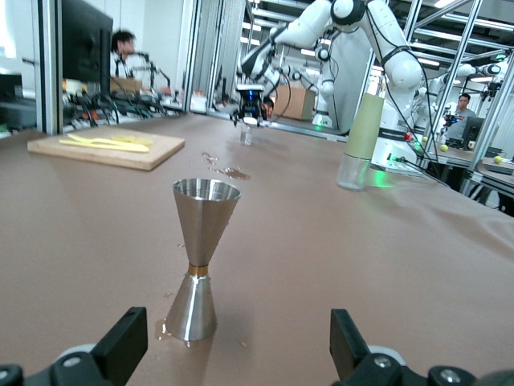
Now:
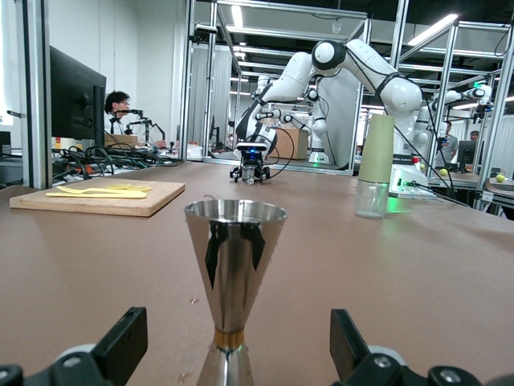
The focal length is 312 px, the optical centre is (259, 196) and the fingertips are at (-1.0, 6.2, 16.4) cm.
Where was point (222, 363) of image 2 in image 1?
[192, 285]
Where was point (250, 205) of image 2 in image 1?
[218, 184]
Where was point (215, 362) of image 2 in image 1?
[188, 284]
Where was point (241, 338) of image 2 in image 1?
[206, 271]
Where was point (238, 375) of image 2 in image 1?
[202, 293]
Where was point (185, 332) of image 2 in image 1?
[172, 267]
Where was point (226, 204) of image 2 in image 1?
[202, 182]
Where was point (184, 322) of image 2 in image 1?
[171, 260]
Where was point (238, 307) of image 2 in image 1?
[204, 251]
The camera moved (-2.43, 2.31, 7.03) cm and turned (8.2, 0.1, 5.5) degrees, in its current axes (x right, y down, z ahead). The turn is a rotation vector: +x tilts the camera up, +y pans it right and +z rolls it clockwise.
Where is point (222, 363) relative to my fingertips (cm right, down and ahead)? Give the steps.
In image 1: (192, 285)
Lens distortion: small
Corrected for the turn = (192, 285) rotated by (-8.2, -0.1, -5.5) degrees = (199, 342)
Shift in x = 199 - 222 = -23 px
Pixels from centre = 199 - 259 = -60 px
Depth = (focal length * move right - pixels from centre * move ahead) / shift = (312 * (-2.43) - (-60) * 7.03) / (-23) = (-758.16 - (-421.8)) / (-23) = -336.36 / (-23) = 14.6 cm
Right of the camera = (x - centre x) * depth / focal length = (222 - 259) * 14.6 / 312 = -1.7 cm
Down from the camera = (y - centre y) * depth / focal length = (363 - 196) * 14.6 / 312 = 7.8 cm
From the fingertips = (right, down, depth) - fingertips = (-1.7, 7.8, 14.6) - (-1.0, 6.2, 16.4) = (-0.7, 1.6, -1.8) cm
Between the fingers? maybe
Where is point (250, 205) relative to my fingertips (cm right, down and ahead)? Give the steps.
In image 1: (218, 184)
Lens distortion: small
Corrected for the turn = (218, 184) rotated by (-8.2, -0.1, -5.5) degrees = (218, 233)
Shift in x = 218 - 250 = -32 px
Pixels from centre = 218 - 259 = -41 px
Depth = (focal length * move right - pixels from centre * move ahead) / shift = (312 * (-2.43) - (-41) * 7.03) / (-32) = (-758.16 - (-288.23)) / (-32) = -469.93 / (-32) = 14.7 cm
Right of the camera = (x - centre x) * depth / focal length = (250 - 259) * 14.7 / 312 = -0.4 cm
Down from the camera = (y - centre y) * depth / focal length = (205 - 196) * 14.7 / 312 = 0.4 cm
From the fingertips = (right, down, depth) - fingertips = (-0.4, 0.4, 14.7) - (-1.0, 6.2, 16.4) = (0.6, -5.8, -1.7) cm
Between the fingers? no
